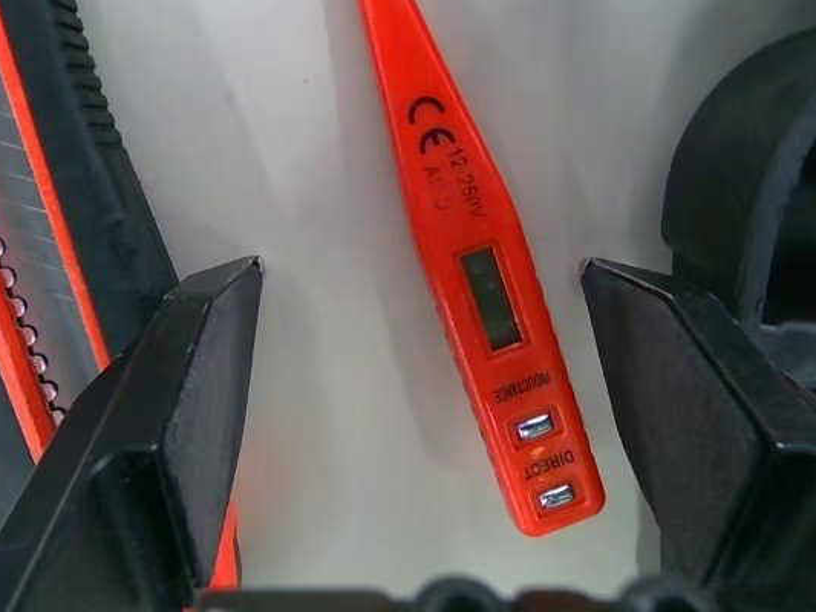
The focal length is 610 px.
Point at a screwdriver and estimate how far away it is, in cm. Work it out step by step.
Location: (473, 251)
Edge pixels: (409, 216), (505, 184)
Size in the image = √((505 - 409)² + (216 - 184)²) = 101 px
Actual size ≈ 1.5 cm
Depth = focal length × actual size / size in the image = 610 × 1.5 / 101 = 9.1 cm
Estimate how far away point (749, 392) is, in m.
0.062
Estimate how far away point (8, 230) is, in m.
0.086
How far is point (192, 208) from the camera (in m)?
0.096
